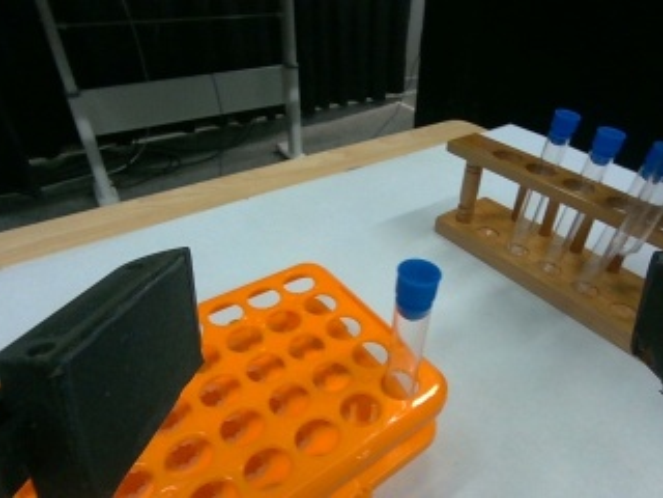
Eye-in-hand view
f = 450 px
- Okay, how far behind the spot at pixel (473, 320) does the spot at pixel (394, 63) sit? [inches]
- 91.2 inches
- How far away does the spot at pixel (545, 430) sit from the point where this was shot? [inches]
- 9.2 inches
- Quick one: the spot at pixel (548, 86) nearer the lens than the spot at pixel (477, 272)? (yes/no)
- No
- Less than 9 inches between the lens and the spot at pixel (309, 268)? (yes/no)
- No
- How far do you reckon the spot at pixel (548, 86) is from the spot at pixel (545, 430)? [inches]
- 44.5 inches
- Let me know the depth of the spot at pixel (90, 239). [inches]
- 16.7 inches
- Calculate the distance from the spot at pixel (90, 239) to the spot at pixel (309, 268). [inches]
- 9.9 inches
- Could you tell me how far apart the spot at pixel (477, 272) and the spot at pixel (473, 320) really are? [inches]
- 2.2 inches
